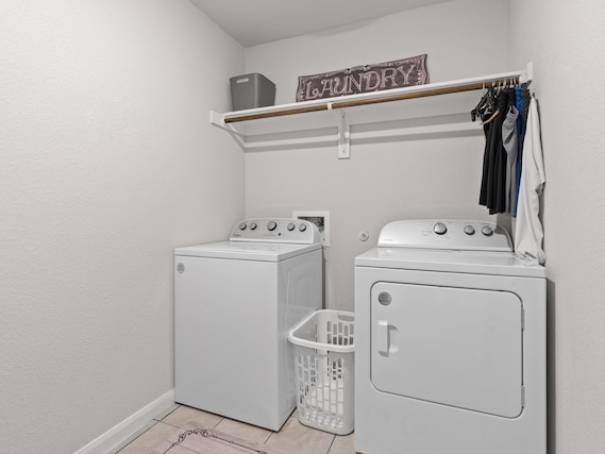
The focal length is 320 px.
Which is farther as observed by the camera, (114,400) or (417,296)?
(114,400)

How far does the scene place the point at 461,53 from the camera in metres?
1.94

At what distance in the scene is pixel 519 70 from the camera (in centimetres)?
157

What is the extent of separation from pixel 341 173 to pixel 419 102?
0.67 metres

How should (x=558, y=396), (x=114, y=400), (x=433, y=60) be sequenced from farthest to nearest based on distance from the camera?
(x=433, y=60) > (x=114, y=400) > (x=558, y=396)

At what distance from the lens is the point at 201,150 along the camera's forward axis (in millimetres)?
2111

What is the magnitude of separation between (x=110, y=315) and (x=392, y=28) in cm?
237

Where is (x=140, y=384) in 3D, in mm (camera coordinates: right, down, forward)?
(-840, 822, 1705)

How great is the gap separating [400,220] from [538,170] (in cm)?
85

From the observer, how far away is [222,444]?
1539 millimetres

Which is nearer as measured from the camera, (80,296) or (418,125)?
(80,296)

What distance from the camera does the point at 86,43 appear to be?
4.72ft

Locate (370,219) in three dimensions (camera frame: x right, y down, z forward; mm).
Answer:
(469, -51, 2161)

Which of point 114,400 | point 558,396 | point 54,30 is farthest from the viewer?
point 114,400

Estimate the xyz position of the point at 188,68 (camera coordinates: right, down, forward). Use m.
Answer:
(-0.70, -0.98, 2.01)

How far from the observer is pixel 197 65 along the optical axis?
6.83 ft

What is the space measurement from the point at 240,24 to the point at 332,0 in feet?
2.24

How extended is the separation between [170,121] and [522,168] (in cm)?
183

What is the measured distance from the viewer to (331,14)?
212 cm

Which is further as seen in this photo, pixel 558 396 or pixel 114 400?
pixel 114 400

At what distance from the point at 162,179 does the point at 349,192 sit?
1.18m

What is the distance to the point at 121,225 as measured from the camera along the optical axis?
5.26 feet

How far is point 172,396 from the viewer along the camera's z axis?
1.88m
